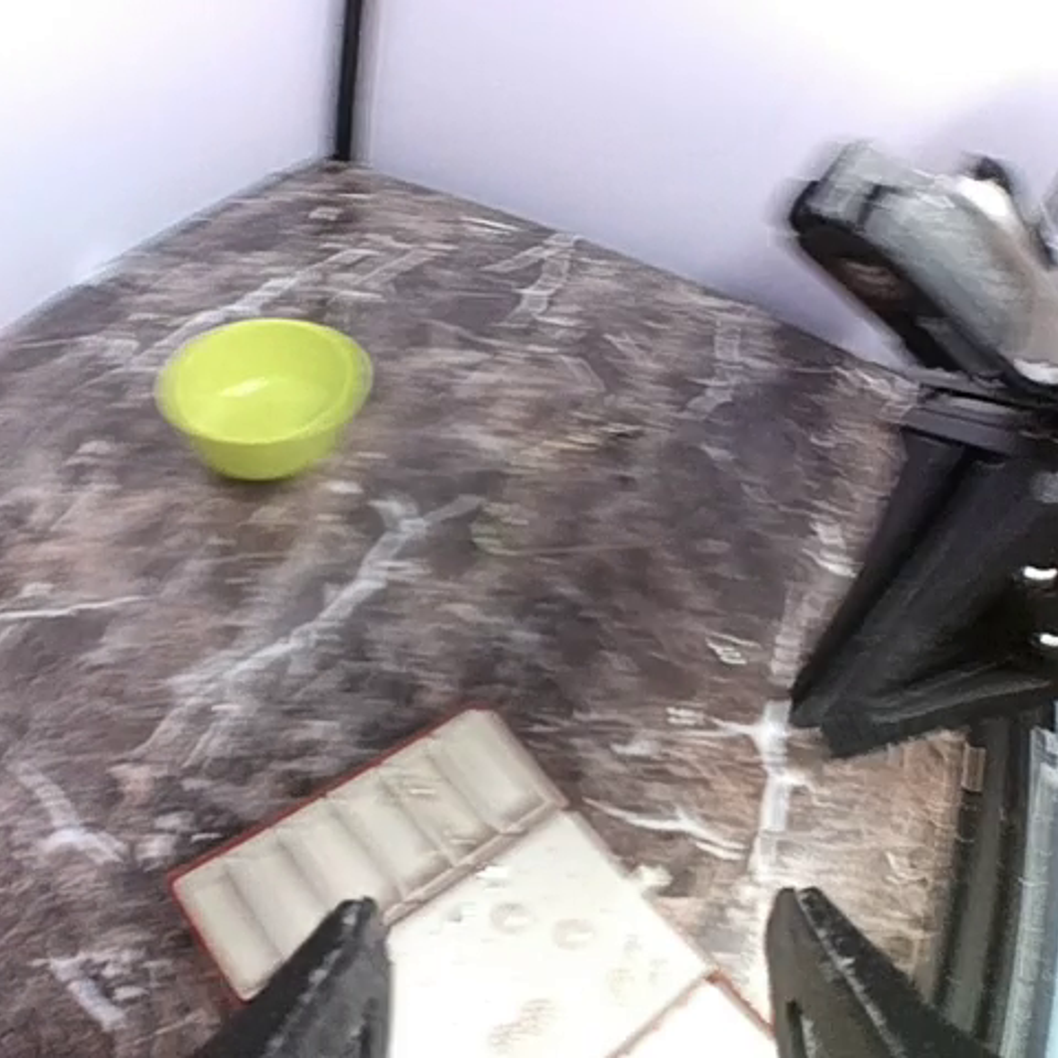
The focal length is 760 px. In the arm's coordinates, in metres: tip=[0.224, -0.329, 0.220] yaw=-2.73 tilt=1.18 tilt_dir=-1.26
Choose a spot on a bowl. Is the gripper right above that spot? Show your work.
Bowl: at (261, 395)
Spot straight below the gripper: (468, 1039)
Gap right in the picture ≈ -0.151 m
Gap up in the picture ≈ 0.337 m
Picture right, in the arm's axes = (cos(yaw), sin(yaw)) = (cos(-2.73), sin(-2.73)) = (-0.916, -0.400)
Picture up, in the arm's axes = (-sin(yaw), cos(yaw)) = (0.400, -0.916)
Move = gap right × picture right + gap up × picture up = -0.151 × (-0.916, -0.400) + 0.337 × (0.400, -0.916) = (0.273, -0.248) m
New position = tip + move = (0.224, -0.329) + (0.273, -0.248) = (0.497, -0.577) m
Length of the move = √(0.273² + (-0.248)²) = 0.369 m
Lined up (within 0.02 m)? 0.369 ≥ 0.02, so no
